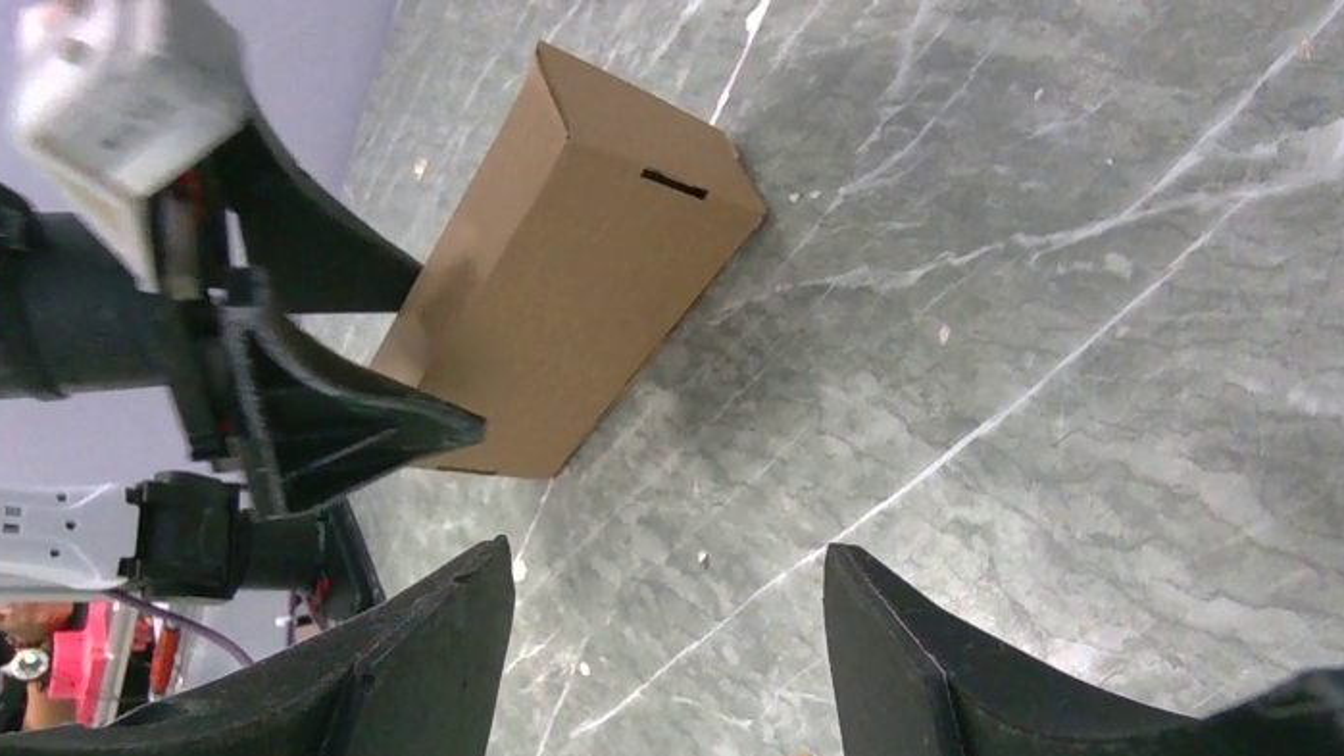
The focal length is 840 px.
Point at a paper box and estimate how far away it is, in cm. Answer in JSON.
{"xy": [573, 270], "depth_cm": 31.4}
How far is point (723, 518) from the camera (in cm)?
32.9
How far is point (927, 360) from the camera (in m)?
0.267
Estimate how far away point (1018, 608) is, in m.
0.234
